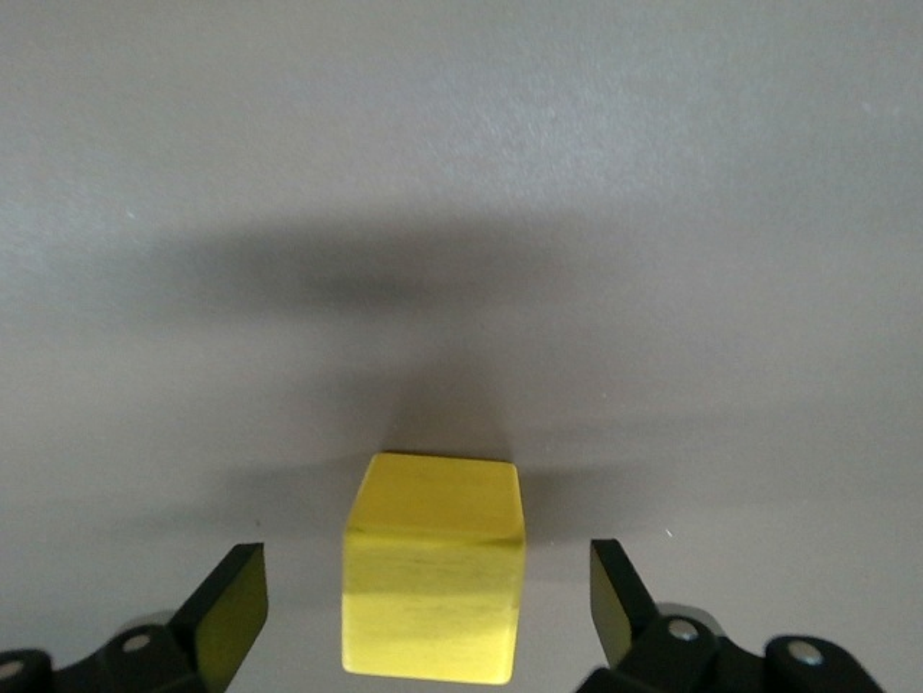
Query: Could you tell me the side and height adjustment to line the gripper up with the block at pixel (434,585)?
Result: right: 0.2 cm and down: 0.5 cm
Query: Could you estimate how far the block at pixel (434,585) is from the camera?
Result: roughly 15.4 cm
